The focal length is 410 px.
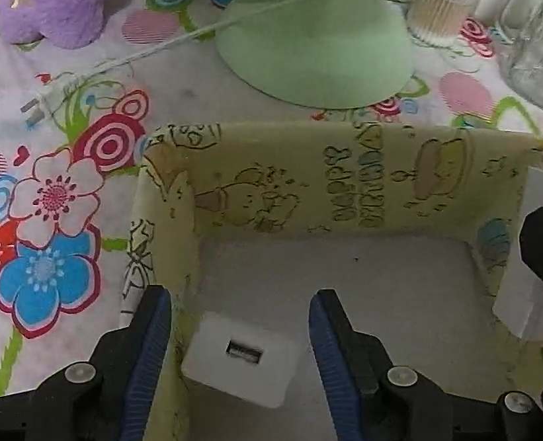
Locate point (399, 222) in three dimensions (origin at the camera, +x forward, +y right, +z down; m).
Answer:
(0.214, 0.069, 0.002)

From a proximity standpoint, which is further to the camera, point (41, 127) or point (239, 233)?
point (41, 127)

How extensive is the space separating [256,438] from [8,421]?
145 millimetres

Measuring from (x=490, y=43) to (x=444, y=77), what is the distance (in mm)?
106

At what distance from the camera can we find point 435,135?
16.3 cm

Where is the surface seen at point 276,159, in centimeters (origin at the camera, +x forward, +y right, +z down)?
(16.7, 0.2, -2.5)

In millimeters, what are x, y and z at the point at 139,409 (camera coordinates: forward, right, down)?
(78, -28, 41)

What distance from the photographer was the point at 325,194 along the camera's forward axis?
0.618 ft

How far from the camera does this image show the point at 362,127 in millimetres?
159

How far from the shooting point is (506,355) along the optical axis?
0.642ft

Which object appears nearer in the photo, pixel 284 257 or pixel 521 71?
pixel 284 257

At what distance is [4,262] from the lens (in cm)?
21.9

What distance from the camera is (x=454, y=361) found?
0.206 meters

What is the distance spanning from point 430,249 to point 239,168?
13.3 centimetres

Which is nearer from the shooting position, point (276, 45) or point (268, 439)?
point (268, 439)

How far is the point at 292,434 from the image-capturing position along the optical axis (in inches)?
7.27

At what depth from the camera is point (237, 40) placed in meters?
0.305

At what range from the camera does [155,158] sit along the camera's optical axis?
14.6 centimetres

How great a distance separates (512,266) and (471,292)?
0.109 meters

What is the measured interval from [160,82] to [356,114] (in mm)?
153

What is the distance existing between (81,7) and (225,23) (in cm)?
12.7

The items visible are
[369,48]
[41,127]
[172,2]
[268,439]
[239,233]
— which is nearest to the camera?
[268,439]

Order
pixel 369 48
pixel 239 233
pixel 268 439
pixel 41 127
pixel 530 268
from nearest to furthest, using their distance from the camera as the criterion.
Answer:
1. pixel 530 268
2. pixel 268 439
3. pixel 239 233
4. pixel 41 127
5. pixel 369 48
